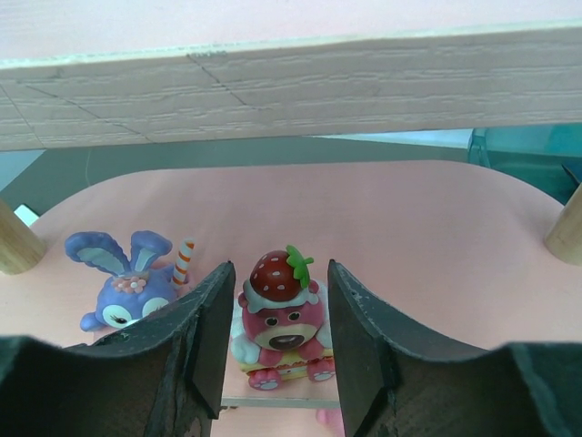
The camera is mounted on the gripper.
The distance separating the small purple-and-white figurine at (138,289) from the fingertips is six centimetres.
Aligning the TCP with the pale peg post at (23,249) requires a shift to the left.
